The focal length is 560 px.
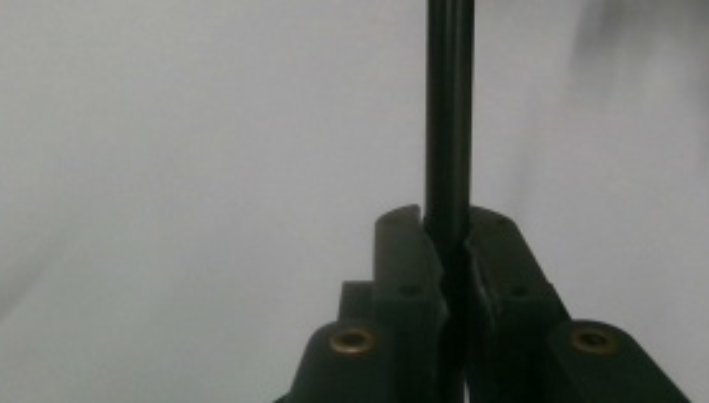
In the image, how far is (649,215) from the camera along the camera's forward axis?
0.840 feet

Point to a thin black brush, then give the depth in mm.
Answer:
(450, 77), 93 mm

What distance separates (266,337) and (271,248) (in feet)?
0.13

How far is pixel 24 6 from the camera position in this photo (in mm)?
316

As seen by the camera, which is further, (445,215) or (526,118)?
(526,118)

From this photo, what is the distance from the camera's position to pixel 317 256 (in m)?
0.23

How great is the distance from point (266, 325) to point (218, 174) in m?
0.08

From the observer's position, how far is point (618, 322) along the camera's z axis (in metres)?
0.22

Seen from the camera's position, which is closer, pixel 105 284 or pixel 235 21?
pixel 105 284

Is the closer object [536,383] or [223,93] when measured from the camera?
[536,383]

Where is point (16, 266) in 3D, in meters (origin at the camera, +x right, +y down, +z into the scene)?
(-0.129, 0.025, 0.218)

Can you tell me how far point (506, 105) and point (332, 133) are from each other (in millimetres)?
97

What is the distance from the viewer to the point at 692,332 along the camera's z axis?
0.720ft

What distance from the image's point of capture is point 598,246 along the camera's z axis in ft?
0.80

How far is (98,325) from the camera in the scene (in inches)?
8.10

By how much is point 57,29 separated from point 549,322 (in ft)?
1.03

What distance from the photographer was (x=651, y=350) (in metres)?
0.21

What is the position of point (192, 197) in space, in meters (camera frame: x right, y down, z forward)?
(-0.070, -0.001, 0.245)
